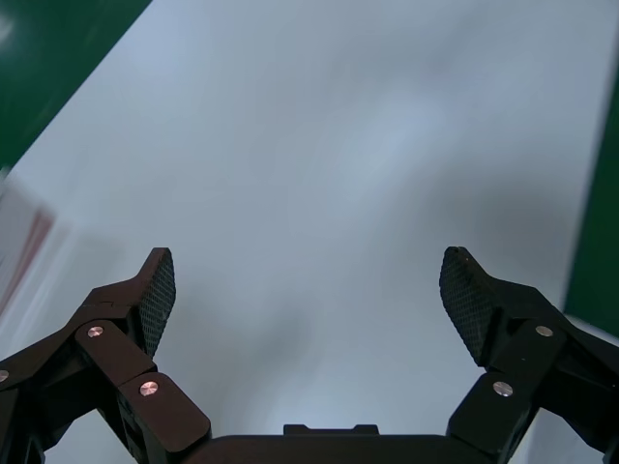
The estimated distance from the surface at 65,238 to the surface at 166,91 is 20 centimetres.
The estimated distance from the surface at 477,168 to the surface at 456,110 is 8 centimetres.
The estimated distance from the surface at 585,93 to the surface at 546,116 is 9 centimetres.
